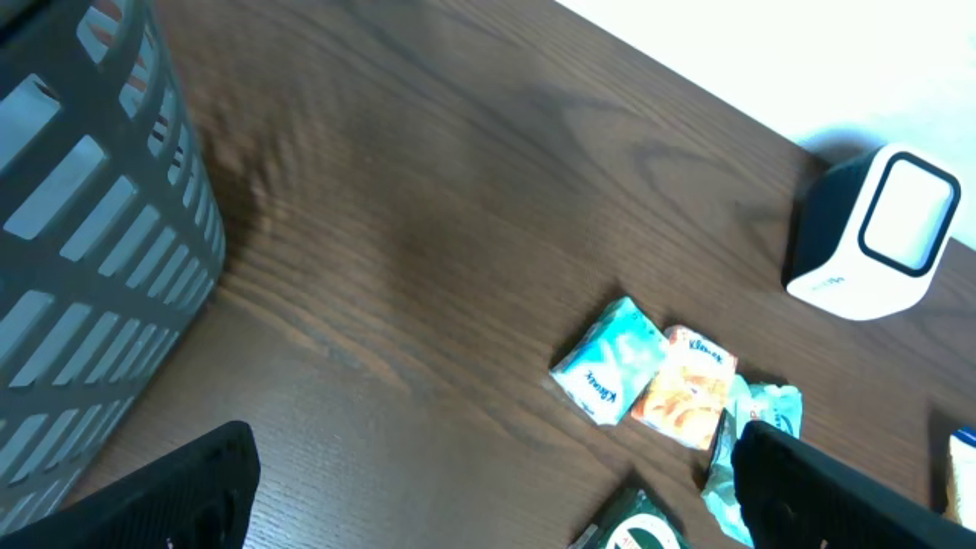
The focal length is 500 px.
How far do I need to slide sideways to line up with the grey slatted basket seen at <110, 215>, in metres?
left by 0.120 metres
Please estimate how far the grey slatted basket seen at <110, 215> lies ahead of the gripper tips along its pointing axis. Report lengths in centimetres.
7.7 centimetres
